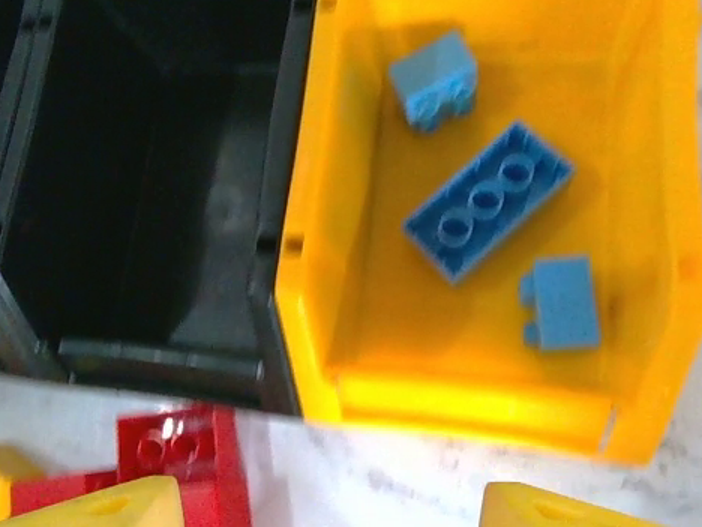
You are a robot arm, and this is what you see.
Q1. Is it the case that the spot at pixel (296, 29) lies farther from the camera than the spot at pixel (125, 123)? Write 1 for yes and 0 for no.
A1. 0

Q2. What is the distance between the camera and the spot at pixel (9, 234)? (in cm) Answer in a sentence.
A2. The spot at pixel (9, 234) lies at roughly 22.1 centimetres from the camera.

Q3. For the spot at pixel (686, 277) and the spot at pixel (540, 65), whose distance to the camera is larger? Answer in a sentence.
A3. For the spot at pixel (686, 277) versus the spot at pixel (540, 65), the deeper object is the spot at pixel (540, 65).

Q4. How far is the spot at pixel (686, 277) from the spot at pixel (17, 331)? (in cm) Answer in a sentence.
A4. Between the spot at pixel (686, 277) and the spot at pixel (17, 331), the distance is 23.8 centimetres.

Q5. The spot at pixel (24, 457) is how far from the camera? (in cm) Answer in a sentence.
A5. The distance between the lens and the spot at pixel (24, 457) is 27.8 centimetres.

Q6. Compute the norm of the vector from the spot at pixel (540, 65) to the spot at pixel (9, 234). (in cm) Reply in plain English.
A6. Straight-line distance, the spot at pixel (540, 65) to the spot at pixel (9, 234): 23.2 centimetres.

Q7. Range to the spot at pixel (17, 331)? (in cm) Answer in a sentence.
A7. The camera is separated from the spot at pixel (17, 331) by 23.3 centimetres.

